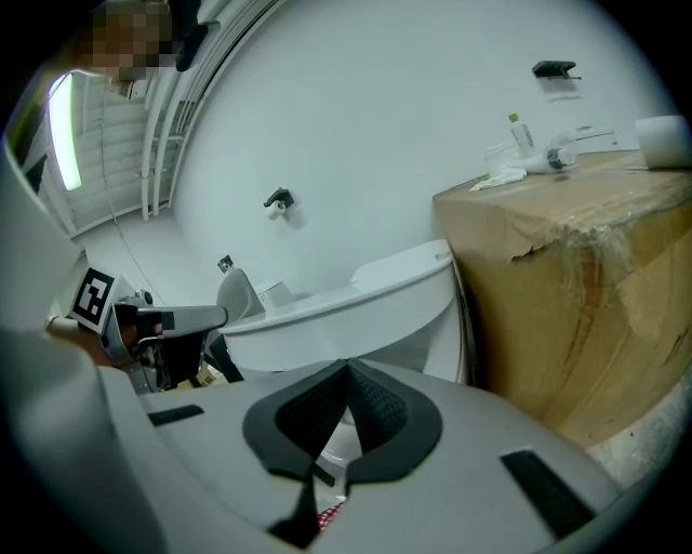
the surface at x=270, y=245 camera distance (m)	1.20
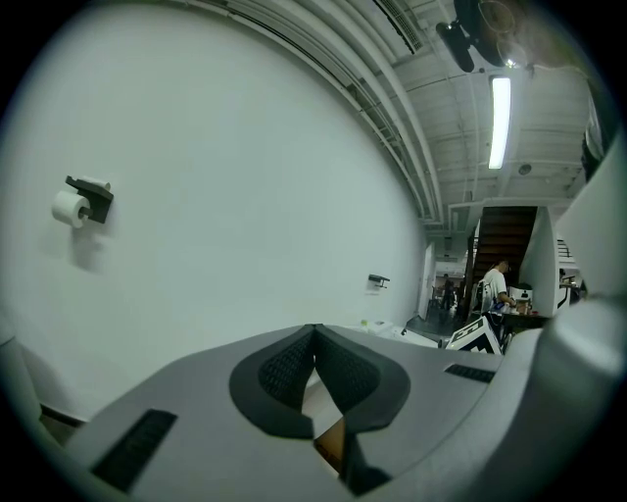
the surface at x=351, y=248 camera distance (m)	1.02
